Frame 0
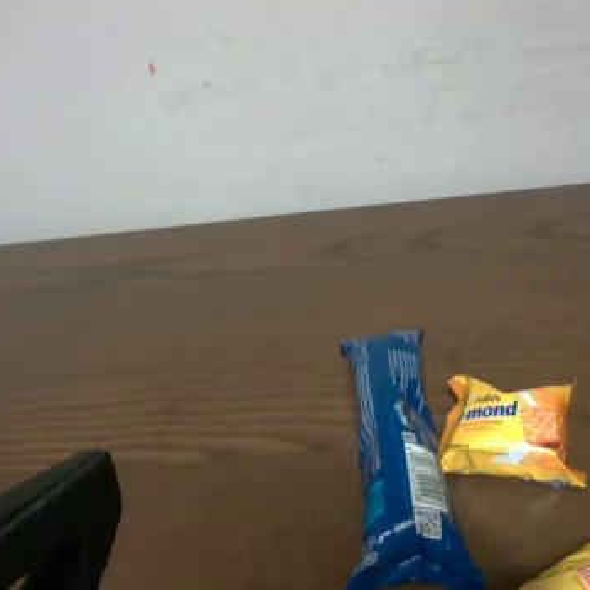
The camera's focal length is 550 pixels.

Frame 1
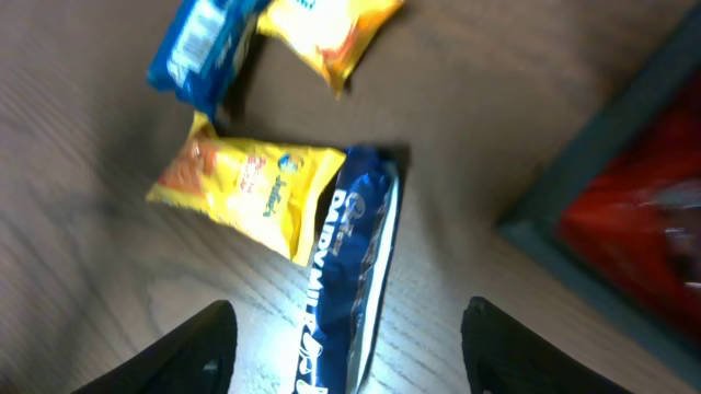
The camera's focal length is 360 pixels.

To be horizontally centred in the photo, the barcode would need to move right.
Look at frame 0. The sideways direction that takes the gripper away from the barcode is left.
